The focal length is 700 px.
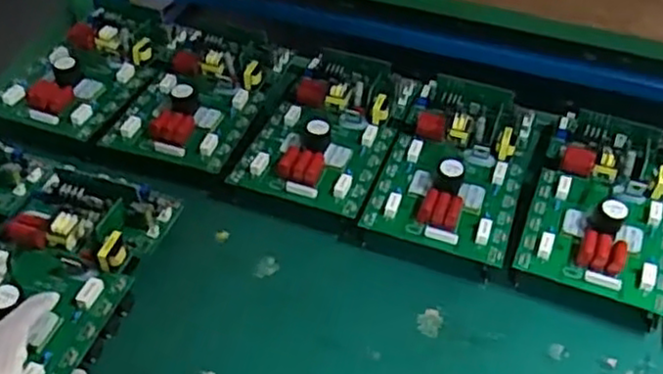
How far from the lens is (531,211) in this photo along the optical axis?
0.624 m

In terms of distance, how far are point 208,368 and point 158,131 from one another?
24.4cm

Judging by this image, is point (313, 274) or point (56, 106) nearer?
point (313, 274)

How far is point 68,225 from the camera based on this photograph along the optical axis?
564mm

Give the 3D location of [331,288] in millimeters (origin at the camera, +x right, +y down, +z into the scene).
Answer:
(0, 85, 586)

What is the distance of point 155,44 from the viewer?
0.781 m

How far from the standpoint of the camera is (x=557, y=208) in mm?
620

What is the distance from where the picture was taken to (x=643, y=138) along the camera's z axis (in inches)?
26.44

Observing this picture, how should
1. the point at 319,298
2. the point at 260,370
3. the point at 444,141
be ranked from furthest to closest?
the point at 444,141 → the point at 319,298 → the point at 260,370

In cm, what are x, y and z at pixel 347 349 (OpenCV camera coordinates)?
(1.3, 12.6, 54.4)

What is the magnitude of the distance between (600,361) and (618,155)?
0.686 feet

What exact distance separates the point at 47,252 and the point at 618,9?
51.8 centimetres

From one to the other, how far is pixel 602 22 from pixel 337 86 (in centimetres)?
25.8

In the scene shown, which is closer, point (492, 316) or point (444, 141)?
point (492, 316)

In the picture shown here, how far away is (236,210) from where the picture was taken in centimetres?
64.7

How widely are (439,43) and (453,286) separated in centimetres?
39.7

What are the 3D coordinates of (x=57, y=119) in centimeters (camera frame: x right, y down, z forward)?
(-26.6, -6.5, 67.7)

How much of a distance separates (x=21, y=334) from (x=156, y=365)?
10.4 centimetres

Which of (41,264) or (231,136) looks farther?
(231,136)

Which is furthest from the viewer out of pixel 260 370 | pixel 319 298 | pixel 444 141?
pixel 444 141

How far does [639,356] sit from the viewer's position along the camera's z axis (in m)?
0.546

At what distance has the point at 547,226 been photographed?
60.3 centimetres

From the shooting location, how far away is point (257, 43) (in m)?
0.765
